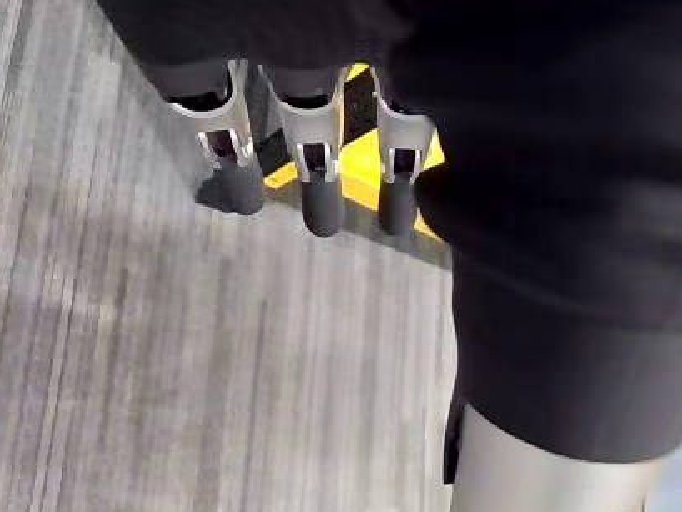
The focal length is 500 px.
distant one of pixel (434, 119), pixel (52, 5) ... pixel (52, 5)
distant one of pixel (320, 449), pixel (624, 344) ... pixel (320, 449)
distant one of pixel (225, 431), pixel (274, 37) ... pixel (225, 431)
